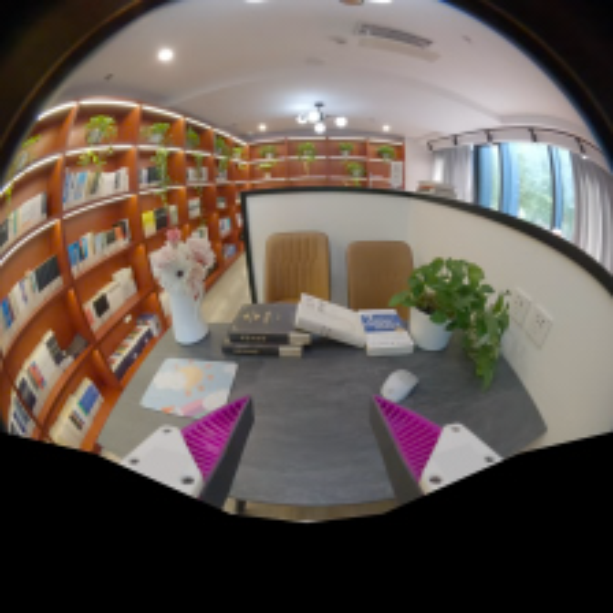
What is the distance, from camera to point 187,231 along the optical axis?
2.324 m

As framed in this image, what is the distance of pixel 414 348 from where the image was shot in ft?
2.181

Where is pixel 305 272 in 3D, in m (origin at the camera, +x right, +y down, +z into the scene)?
(-0.013, -0.215, 1.529)

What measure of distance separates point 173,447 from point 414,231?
1.622m

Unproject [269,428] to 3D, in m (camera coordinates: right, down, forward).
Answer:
(-0.080, 0.260, 0.457)

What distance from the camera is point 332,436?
43.6 centimetres

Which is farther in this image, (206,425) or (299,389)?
(299,389)

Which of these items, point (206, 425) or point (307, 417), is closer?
point (206, 425)

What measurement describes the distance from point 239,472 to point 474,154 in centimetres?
435.0

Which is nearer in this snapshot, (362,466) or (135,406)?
(362,466)

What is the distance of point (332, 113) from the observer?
2.678 metres

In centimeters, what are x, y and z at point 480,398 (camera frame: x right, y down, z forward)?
(44.9, 24.0, 46.1)

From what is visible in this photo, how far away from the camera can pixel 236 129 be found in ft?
10.693

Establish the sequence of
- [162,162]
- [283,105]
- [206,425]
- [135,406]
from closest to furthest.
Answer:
[206,425] < [135,406] < [162,162] < [283,105]

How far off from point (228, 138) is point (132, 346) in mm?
3435

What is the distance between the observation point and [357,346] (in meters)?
0.687

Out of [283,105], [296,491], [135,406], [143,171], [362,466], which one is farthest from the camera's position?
[283,105]

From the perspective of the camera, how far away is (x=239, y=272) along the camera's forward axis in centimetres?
374.9

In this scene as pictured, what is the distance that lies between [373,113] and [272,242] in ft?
9.204

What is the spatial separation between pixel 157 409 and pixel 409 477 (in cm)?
61.5

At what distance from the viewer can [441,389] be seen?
20.18 inches

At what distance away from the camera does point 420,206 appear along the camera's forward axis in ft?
4.154

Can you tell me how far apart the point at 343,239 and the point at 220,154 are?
2727 millimetres
